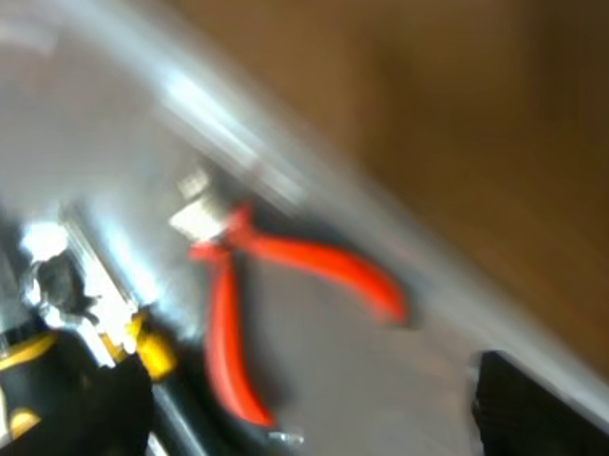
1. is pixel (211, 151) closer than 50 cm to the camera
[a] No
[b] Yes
b
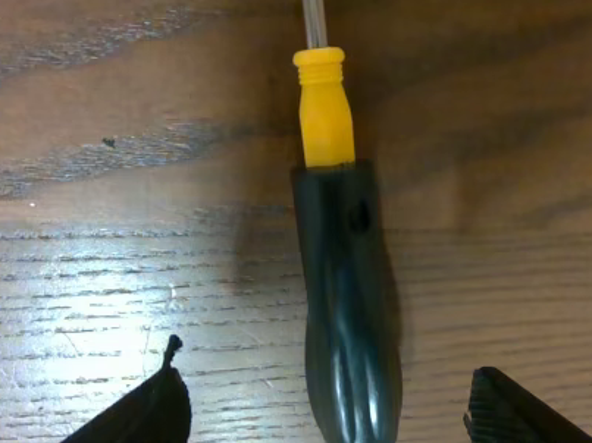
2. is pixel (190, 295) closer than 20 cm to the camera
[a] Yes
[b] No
a
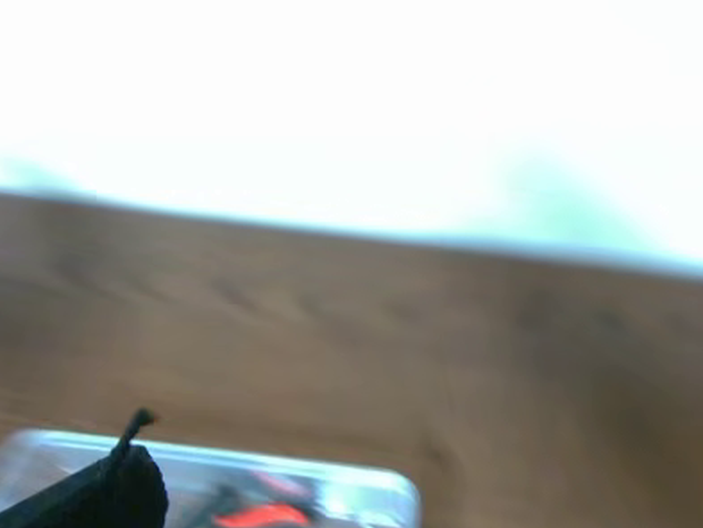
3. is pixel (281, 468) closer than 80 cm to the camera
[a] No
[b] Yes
b
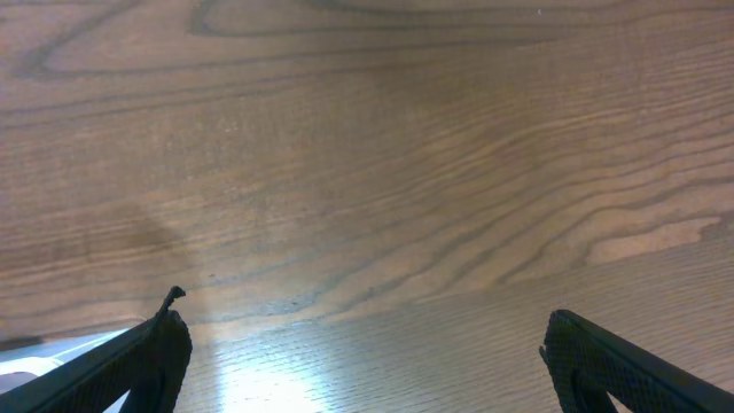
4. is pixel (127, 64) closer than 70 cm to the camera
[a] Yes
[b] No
a
